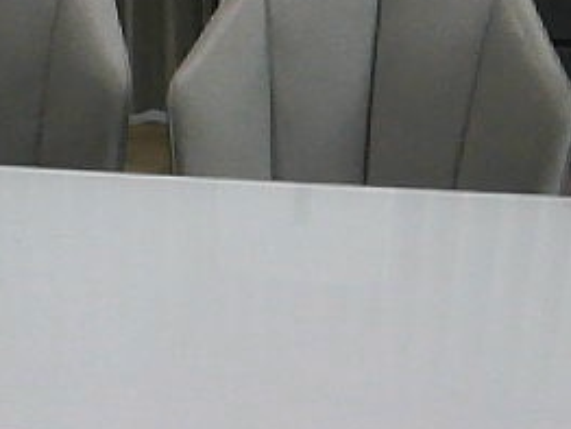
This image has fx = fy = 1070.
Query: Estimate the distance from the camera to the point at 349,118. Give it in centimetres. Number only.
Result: 136
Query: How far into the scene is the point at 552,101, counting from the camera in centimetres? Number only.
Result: 123
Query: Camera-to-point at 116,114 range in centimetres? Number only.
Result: 130
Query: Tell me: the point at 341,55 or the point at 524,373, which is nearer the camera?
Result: point at 524,373
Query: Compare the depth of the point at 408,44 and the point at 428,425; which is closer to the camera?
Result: point at 428,425
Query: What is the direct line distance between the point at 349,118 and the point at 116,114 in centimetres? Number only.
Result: 29
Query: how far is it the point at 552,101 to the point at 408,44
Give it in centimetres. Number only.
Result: 20
